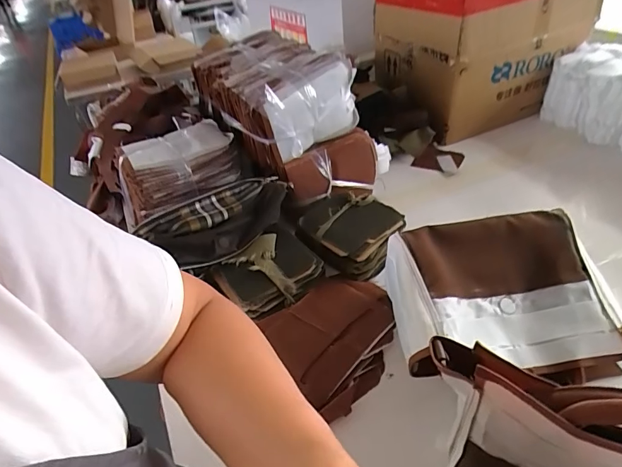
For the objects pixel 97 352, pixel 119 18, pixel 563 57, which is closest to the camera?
pixel 97 352

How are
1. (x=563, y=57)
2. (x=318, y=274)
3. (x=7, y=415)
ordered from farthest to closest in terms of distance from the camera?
1. (x=563, y=57)
2. (x=318, y=274)
3. (x=7, y=415)

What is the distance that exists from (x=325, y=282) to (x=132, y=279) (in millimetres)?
413

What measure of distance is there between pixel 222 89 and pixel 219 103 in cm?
4.3

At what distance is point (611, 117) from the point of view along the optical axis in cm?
84.4

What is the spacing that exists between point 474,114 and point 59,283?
94.2 cm

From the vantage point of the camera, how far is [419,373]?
1.585ft

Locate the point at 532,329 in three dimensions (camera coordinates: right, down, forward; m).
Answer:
(0.265, 0.115, 0.492)

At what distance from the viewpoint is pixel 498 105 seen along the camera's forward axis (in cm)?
94.7

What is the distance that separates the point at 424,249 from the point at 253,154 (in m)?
0.376

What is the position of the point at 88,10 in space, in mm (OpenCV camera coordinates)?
(-1223, -1223, 2254)

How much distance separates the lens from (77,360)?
8.57 inches

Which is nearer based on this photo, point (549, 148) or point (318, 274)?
point (318, 274)

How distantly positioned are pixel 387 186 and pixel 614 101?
484mm

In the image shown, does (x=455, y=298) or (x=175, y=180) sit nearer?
(x=455, y=298)

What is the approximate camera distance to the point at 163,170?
67.7 centimetres

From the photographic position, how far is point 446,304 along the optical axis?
19.01 inches

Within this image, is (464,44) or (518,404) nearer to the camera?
(518,404)

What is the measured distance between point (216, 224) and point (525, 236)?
430mm

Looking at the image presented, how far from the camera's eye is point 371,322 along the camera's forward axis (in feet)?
1.873

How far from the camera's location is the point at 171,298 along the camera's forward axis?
0.934 feet

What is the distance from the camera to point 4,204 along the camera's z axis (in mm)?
184

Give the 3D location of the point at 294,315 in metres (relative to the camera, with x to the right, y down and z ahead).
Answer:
(-0.024, 0.118, 0.595)
